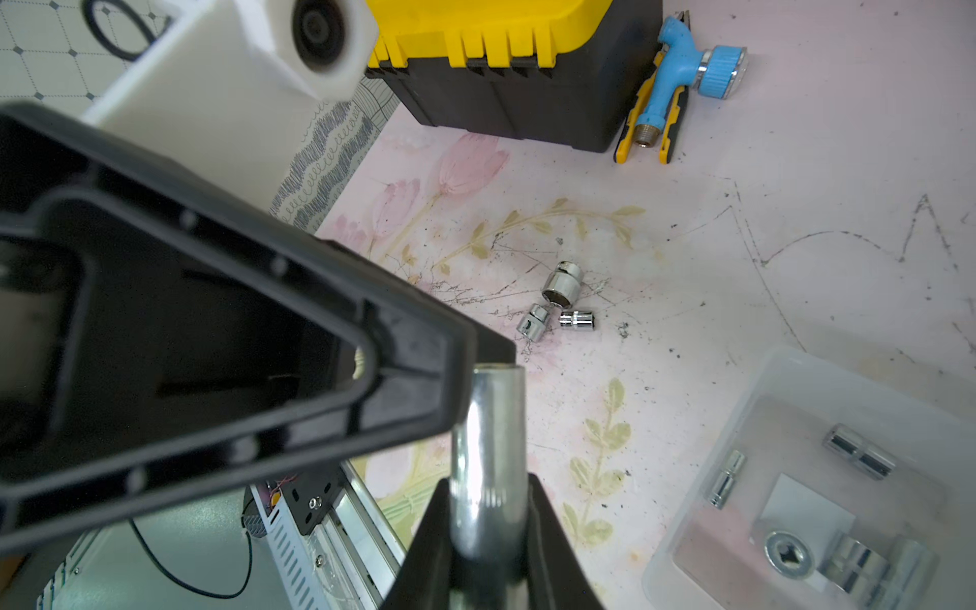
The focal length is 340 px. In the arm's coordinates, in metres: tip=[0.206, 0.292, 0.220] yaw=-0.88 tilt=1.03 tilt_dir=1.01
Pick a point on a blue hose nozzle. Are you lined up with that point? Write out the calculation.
Blue hose nozzle: pixel (680, 73)
Spot straight below the gripper: (610, 494)
Offset right in the picture ≈ 0.123 m
Offset up in the picture ≈ 0.325 m
Picture right, in the arm's axes = (cos(yaw), sin(yaw)) = (cos(-0.88), sin(-0.88)) = (0.637, -0.771)
Picture up, in the arm's axes = (-sin(yaw), cos(yaw)) = (0.771, 0.637)
Move = offset right × picture right + offset up × picture up = 0.123 × (0.637, -0.771) + 0.325 × (0.771, 0.637) = (0.329, 0.112) m
Target = tip + move = (0.206, 0.292) + (0.329, 0.112) = (0.535, 0.404) m
Length of the move = √(0.329² + 0.112²) = 0.348 m
Lined up (within 0.02 m)? 0.348 ≥ 0.02, so no
